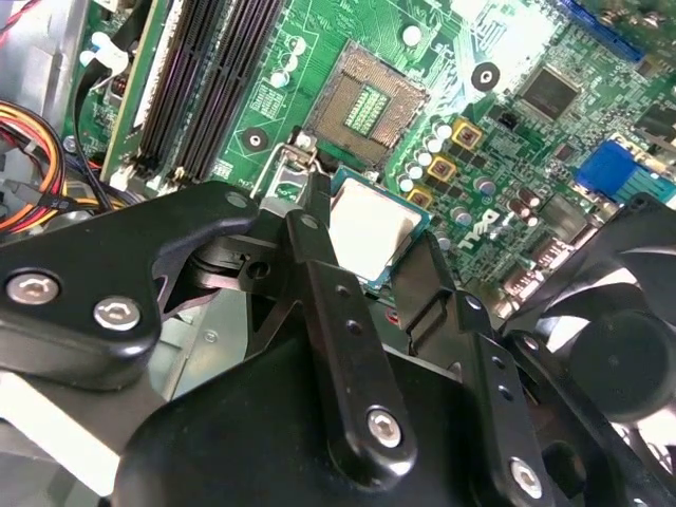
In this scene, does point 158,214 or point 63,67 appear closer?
point 158,214

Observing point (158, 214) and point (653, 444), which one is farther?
point (653, 444)

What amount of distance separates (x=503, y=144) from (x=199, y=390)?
0.180m

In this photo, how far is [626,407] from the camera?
4.97 inches

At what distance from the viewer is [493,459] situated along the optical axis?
6.8 cm

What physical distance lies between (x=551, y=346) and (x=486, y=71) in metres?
0.121

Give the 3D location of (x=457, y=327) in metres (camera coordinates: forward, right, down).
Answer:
(0.110, 0.032, 0.020)

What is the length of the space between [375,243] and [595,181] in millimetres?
115

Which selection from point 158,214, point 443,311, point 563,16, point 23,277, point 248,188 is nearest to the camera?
point 23,277

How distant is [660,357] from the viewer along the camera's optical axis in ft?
0.404

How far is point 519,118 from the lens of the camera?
179mm

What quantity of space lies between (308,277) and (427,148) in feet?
0.417

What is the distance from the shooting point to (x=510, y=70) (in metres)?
0.178

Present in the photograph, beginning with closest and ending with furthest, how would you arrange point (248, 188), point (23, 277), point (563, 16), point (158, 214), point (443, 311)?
point (23, 277) < point (158, 214) < point (443, 311) < point (563, 16) < point (248, 188)

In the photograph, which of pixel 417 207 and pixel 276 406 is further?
pixel 417 207

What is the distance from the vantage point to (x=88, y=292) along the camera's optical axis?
65mm

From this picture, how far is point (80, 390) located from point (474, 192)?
18.9 centimetres

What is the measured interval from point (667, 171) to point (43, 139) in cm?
26.0

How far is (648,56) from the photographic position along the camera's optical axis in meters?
0.165

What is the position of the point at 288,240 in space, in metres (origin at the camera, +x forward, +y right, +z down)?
(0.104, -0.012, -0.003)

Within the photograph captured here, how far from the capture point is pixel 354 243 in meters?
0.152

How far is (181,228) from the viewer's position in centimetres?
8.8

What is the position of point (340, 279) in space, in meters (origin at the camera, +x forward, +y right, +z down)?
(0.092, 0.001, 0.006)
